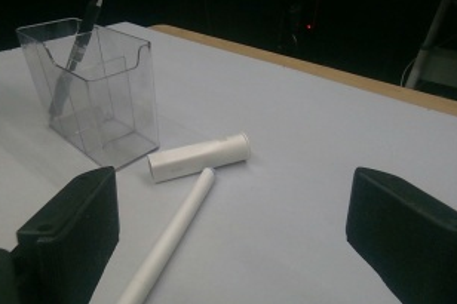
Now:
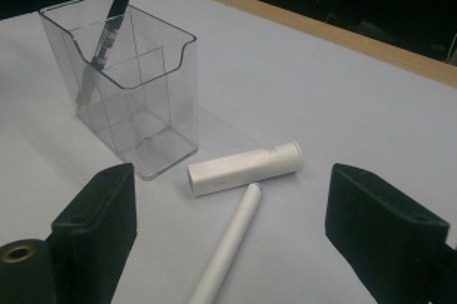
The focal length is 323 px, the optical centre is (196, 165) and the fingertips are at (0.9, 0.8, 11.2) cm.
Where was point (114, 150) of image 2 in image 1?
[83, 151]
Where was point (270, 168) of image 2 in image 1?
[222, 154]
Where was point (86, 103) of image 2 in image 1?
[59, 112]
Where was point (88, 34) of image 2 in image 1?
[59, 46]
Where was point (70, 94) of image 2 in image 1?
[44, 106]
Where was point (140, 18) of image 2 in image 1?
[105, 34]
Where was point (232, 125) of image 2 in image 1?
[191, 129]
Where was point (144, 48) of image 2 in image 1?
[109, 56]
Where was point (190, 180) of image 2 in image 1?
[150, 167]
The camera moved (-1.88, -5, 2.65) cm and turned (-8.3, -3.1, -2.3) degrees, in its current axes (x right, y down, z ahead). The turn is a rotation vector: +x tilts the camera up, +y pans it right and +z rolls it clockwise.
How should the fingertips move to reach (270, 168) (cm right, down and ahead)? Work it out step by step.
In image 1: (222, 154)
Lens distortion: small
Without the rotation = (222, 154) rotated by (8.3, 3.1, 2.3) degrees = (242, 108)
Parallax in y = 108 − 168 = -60 px
Pixels from centre = 108 − 165 = -57 px
Depth = (focal length × move down − pixels from centre × move ahead) ÷ parallax = (323 × (-5) − (-57) × 2.65) ÷ (-60) = (-1615 − (-151.05)) ÷ (-60) = -1463.95 ÷ (-60) = 24.4 cm
Right of the camera = (x − centre x) × depth ÷ focal length = (270 − 196) × 24.4 ÷ 323 = 5.6 cm
Down from the camera = (y − centre y) × depth ÷ focal length = (168 − 165) × 24.4 ÷ 323 = 0.2 cm
From the fingertips = (right, down, depth) − fingertips = (5.6, 0.2, 24.4) − (0.9, 0.8, 11.2) = (4.7, -0.6, 13.2) cm
Between the fingers? no
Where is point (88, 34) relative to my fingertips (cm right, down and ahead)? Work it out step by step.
In image 1: (59, 46)
Lens distortion: small
Without the rotation = (59, 46) rotated by (8.3, 3.1, 2.3) degrees = (77, -13)
Parallax in y = -13 − 34 = -47 px
Pixels from centre = -13 − 165 = -178 px
Depth = (focal length × move down − pixels from centre × move ahead) ÷ parallax = (323 × (-5) − (-178) × 2.65) ÷ (-47) = (-1615 − (-471.7)) ÷ (-47) = -1143.3 ÷ (-47) = 24.3 cm
Right of the camera = (x − centre x) × depth ÷ focal length = (88 − 196) × 24.3 ÷ 323 = -8.1 cm
Down from the camera = (y − centre y) × depth ÷ focal length = (34 − 165) × 24.3 ÷ 323 = -9.9 cm
From the fingertips = (right, down, depth) − fingertips = (-8.1, -9.9, 24.3) − (0.9, 0.8, 11.2) = (-9.0, -10.7, 13.1) cm
Between the fingers? no
